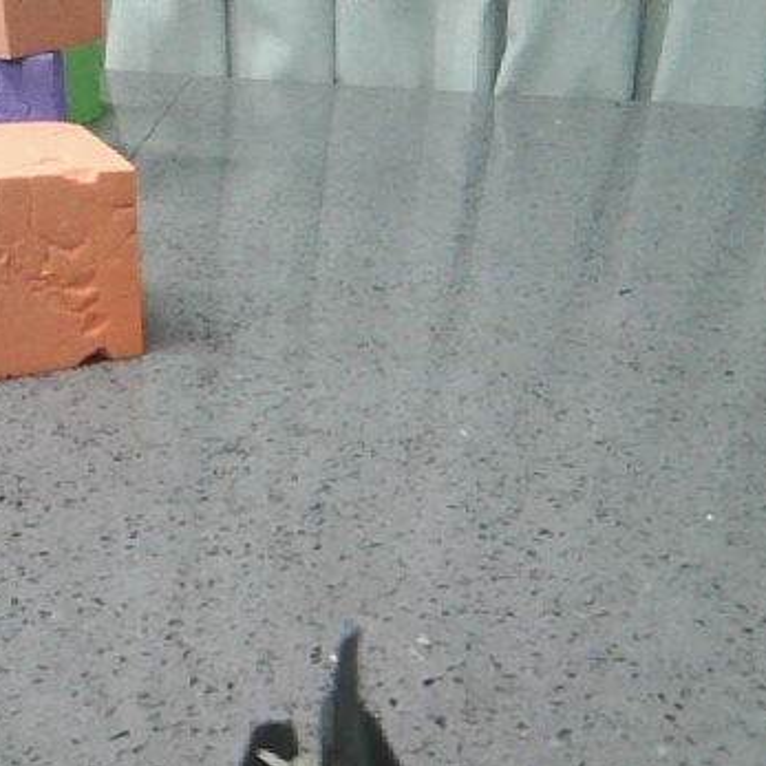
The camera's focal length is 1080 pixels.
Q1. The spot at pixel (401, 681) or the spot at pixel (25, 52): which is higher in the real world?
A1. The spot at pixel (25, 52)

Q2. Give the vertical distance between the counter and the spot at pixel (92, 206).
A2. 4.9 centimetres

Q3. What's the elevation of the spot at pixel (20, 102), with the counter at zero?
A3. 4.3 centimetres

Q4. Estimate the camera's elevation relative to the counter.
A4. 14.7 centimetres

